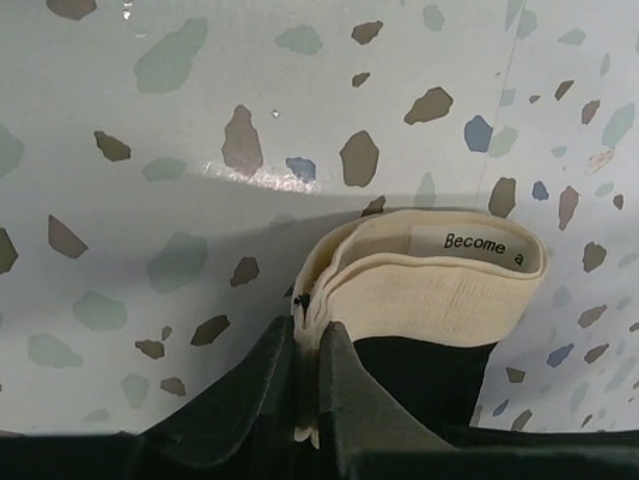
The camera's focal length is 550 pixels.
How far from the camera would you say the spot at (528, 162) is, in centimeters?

Approximately 21.5 cm.

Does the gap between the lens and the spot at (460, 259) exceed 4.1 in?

Yep.

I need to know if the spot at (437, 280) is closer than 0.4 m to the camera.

Yep.

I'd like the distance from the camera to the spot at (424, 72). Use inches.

The spot at (424, 72) sits about 7.0 in away.

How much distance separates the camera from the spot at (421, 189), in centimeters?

Close to 19.7 cm.

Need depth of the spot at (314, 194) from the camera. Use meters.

It's about 0.178 m away.

